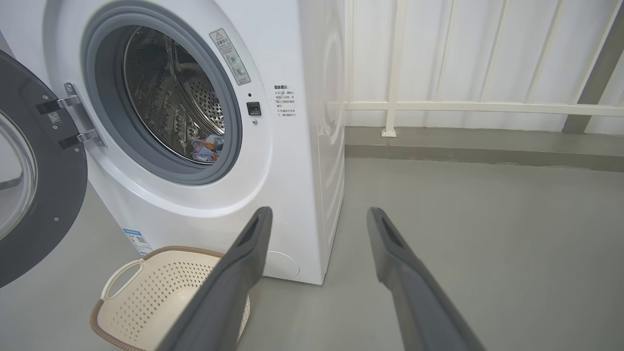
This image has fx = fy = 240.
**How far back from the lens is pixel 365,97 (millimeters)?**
1122 mm.

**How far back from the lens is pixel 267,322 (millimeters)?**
515 mm.

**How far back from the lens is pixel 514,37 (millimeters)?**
874 mm.

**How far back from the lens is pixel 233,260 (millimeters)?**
73 mm.

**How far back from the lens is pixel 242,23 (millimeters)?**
302 mm.

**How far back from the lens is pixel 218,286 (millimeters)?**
66 mm.

